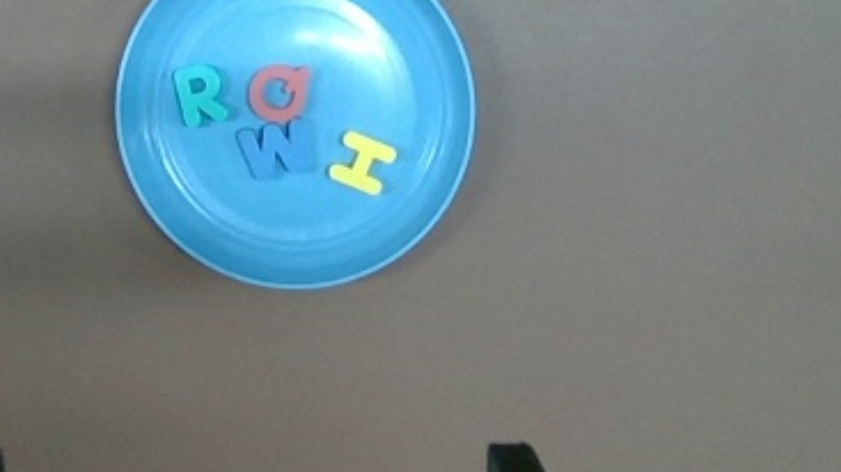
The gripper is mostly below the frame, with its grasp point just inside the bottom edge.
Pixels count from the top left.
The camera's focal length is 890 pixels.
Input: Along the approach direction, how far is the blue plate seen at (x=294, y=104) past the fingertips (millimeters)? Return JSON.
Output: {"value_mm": 343}
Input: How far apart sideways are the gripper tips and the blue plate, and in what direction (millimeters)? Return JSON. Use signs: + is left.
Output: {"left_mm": -7}
